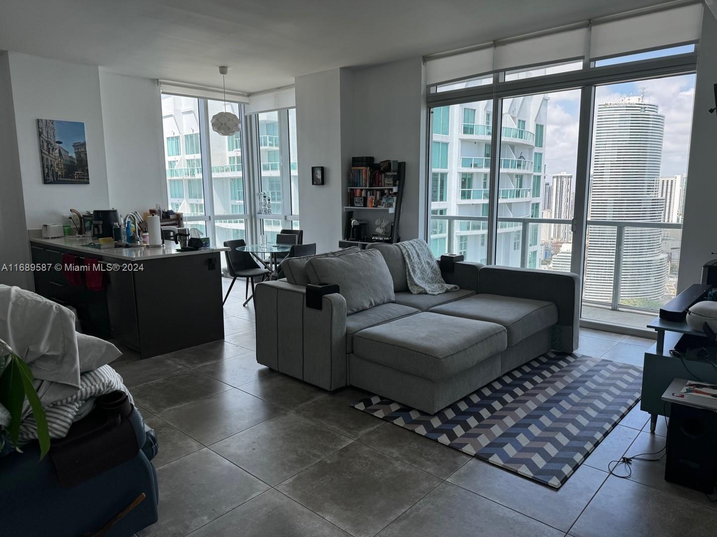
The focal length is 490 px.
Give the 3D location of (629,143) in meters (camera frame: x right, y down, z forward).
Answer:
(2.54, -1.17, 4.59)

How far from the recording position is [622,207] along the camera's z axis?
471 centimetres

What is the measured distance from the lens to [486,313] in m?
3.68

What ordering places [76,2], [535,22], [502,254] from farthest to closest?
[502,254], [535,22], [76,2]

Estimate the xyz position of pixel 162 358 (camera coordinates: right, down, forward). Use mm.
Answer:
(-1674, 767, 4184)

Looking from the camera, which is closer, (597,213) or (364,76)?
(597,213)

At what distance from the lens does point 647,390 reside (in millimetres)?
2748

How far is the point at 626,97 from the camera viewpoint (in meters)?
4.56

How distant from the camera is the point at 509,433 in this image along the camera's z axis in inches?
111

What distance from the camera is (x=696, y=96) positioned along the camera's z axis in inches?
160

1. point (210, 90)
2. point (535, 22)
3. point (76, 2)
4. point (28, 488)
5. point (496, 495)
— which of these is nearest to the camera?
point (28, 488)

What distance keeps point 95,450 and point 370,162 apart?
5087mm

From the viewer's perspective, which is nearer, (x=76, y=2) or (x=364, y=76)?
(x=76, y=2)

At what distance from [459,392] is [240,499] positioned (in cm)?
154

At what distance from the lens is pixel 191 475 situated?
245 cm

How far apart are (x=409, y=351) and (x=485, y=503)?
101 cm

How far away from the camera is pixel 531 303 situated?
3945mm

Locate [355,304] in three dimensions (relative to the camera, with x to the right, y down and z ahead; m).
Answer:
(-0.02, 0.27, 3.69)

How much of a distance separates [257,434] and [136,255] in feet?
6.71

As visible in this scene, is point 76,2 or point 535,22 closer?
point 76,2

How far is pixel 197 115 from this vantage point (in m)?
7.52

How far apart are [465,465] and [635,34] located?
409 cm

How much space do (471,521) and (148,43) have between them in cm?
527
